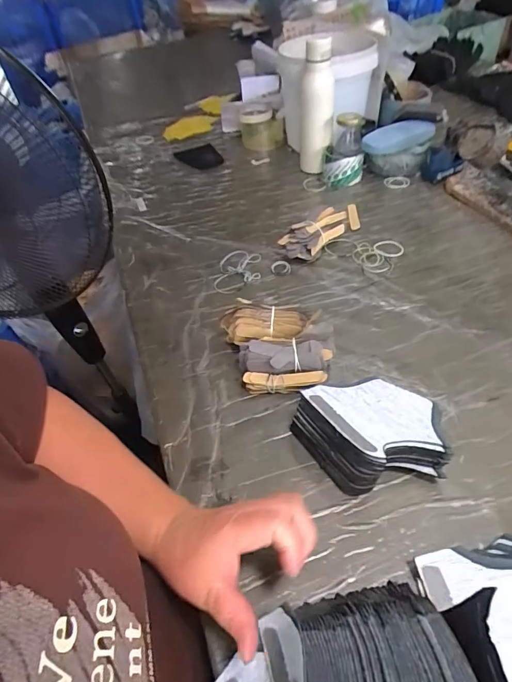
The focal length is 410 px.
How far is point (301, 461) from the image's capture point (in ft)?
1.481

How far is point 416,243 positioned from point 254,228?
0.947 feet

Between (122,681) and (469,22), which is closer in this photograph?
(122,681)

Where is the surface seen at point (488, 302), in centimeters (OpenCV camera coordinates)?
(33.7, -5.6, 59.9)

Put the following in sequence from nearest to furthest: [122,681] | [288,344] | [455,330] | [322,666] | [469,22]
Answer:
[122,681] → [322,666] → [288,344] → [455,330] → [469,22]

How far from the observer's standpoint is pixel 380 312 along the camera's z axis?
604mm

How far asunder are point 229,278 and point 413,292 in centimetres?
28.8

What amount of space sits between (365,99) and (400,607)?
0.980 metres

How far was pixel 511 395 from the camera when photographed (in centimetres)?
48.8

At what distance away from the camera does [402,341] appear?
0.559 m

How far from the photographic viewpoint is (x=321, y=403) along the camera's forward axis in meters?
0.436

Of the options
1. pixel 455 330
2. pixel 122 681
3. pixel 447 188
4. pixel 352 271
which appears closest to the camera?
pixel 122 681

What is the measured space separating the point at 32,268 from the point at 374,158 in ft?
2.171

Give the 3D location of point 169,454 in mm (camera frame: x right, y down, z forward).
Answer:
(-98, 127, 465)

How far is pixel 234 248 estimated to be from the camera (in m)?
0.736

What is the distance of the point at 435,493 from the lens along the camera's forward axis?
416 mm

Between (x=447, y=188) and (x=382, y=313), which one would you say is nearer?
(x=382, y=313)

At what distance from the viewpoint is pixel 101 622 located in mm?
240

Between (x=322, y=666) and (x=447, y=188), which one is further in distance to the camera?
(x=447, y=188)

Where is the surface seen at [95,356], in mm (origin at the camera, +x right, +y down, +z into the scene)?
(-352, 35, 907)

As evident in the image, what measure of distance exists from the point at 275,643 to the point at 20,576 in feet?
0.638

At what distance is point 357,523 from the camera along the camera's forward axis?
40.1 centimetres

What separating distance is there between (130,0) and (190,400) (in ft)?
7.874
